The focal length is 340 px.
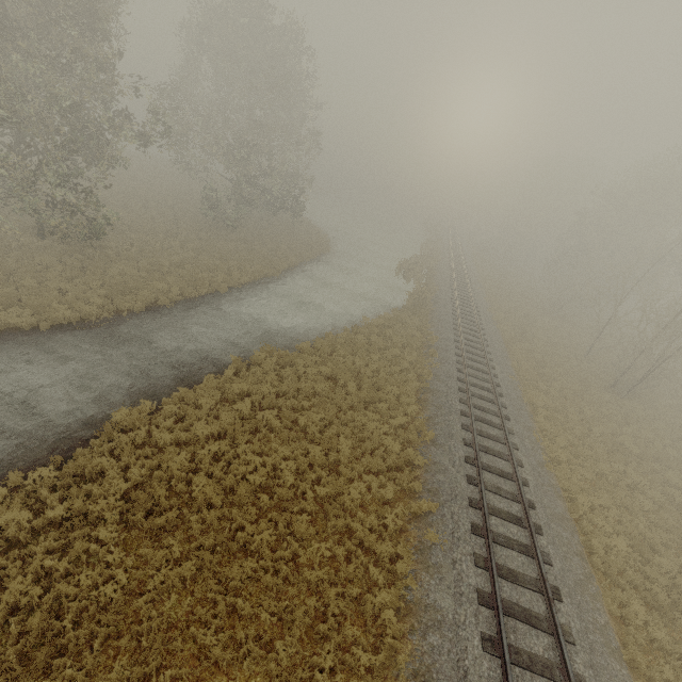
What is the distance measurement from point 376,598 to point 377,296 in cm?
2235

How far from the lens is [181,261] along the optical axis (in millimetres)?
22906

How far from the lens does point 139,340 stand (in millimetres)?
15398

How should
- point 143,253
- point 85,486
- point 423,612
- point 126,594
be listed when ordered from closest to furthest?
point 126,594
point 423,612
point 85,486
point 143,253

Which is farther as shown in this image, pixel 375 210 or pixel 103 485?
pixel 375 210

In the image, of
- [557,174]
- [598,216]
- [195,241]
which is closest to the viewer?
[195,241]

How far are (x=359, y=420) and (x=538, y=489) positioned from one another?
287 inches

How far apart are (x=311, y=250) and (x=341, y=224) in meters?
18.9

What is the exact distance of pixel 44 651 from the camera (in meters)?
6.25

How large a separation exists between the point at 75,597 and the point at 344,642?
19.6 feet

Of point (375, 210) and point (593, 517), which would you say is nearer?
point (593, 517)

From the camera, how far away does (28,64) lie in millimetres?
13977

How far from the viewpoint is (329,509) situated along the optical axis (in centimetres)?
1013

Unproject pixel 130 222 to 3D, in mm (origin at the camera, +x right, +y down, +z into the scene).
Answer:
(-16018, -9043, 25953)

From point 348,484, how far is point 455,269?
114ft

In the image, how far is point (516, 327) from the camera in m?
29.4

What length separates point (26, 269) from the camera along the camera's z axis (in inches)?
679

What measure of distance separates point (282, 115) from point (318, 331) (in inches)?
872

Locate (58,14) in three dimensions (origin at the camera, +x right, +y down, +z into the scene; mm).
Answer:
(-10916, -12601, 13156)

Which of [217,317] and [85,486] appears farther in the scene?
[217,317]

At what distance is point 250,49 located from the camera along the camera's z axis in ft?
83.7

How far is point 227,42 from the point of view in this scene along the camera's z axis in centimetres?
2439

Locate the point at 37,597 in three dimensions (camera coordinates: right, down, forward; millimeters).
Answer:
(-6439, 5443, 7242)
